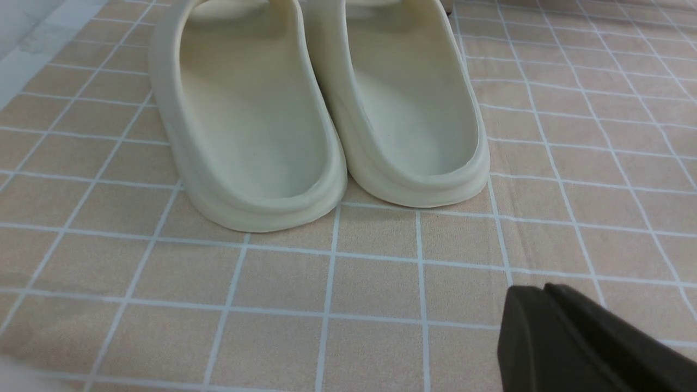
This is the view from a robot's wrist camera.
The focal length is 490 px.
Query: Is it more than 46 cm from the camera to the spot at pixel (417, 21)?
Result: No.
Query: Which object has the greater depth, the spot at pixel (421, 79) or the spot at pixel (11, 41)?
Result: spot at pixel (11, 41)
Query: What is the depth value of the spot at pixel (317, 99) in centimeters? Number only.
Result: 31.1
